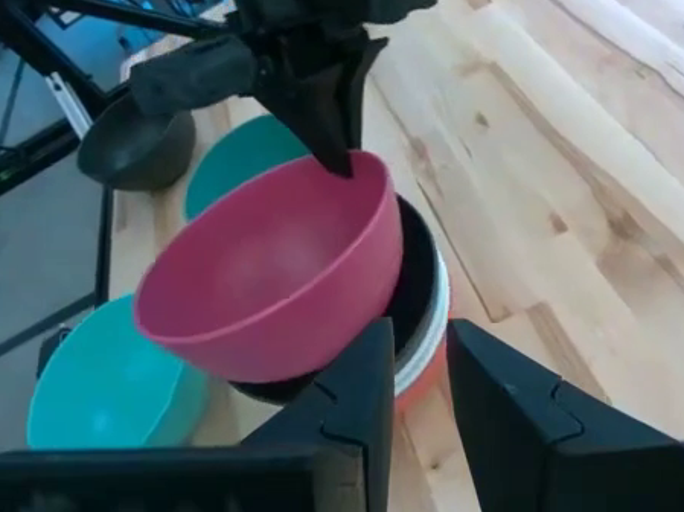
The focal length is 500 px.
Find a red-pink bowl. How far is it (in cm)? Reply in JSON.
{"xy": [267, 285], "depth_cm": 30.3}
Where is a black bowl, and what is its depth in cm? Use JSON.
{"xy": [115, 148], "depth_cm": 62.0}
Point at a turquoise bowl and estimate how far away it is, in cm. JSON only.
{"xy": [121, 395], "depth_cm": 43.7}
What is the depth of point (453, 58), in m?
0.549
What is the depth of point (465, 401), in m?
0.093
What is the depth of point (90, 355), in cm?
43.2
